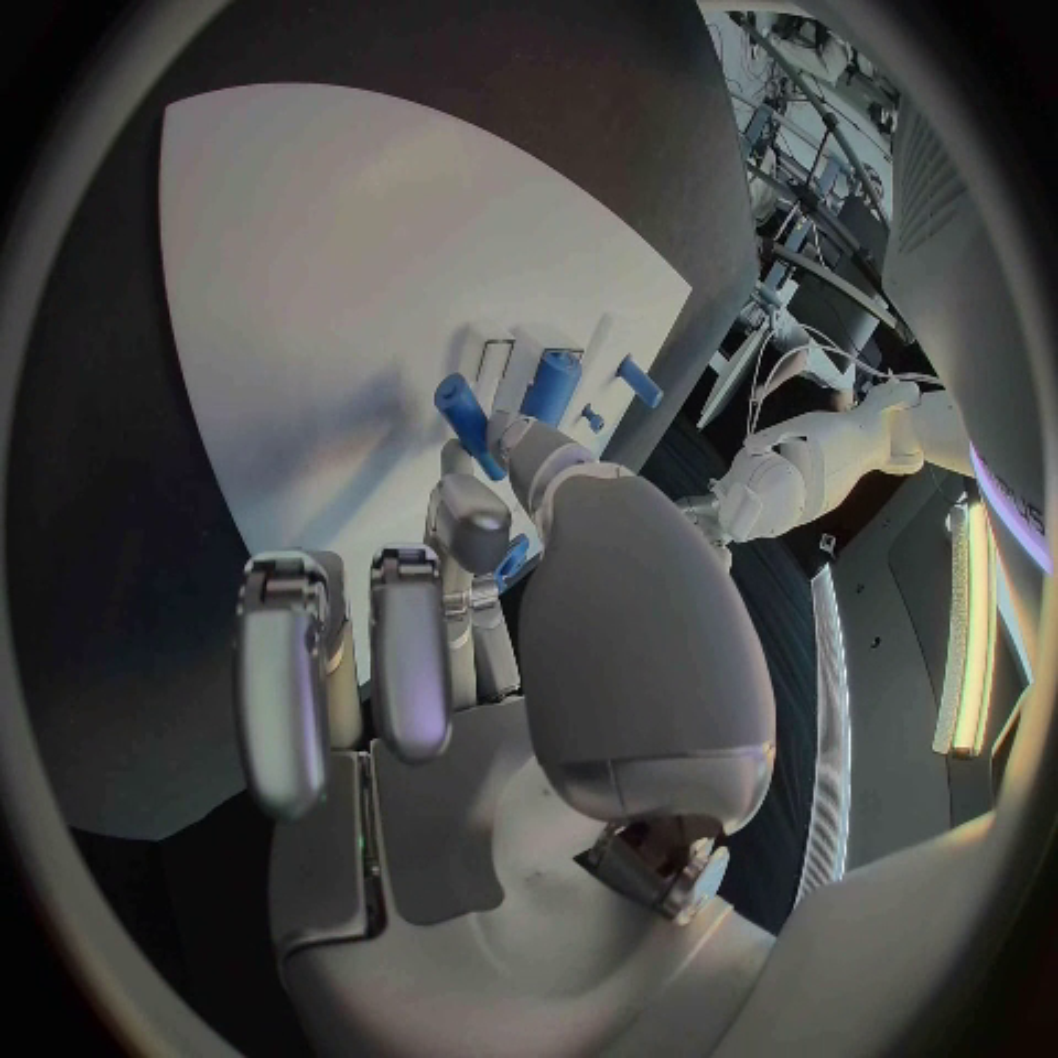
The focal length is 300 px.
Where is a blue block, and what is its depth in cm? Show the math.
Pixel: (552, 386)
Endpoints: (533, 375), (573, 393)
Size in pixels = √((573 − 533)² + (393 − 375)²) = 44 px
Physical size ≈ 2.4 cm
Distance = focal length × physical size / size in pixels = 300 × 2.4 / 44 = 16.4 cm
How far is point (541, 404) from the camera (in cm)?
15.9
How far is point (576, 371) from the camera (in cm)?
15.6
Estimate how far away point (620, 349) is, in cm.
23.2
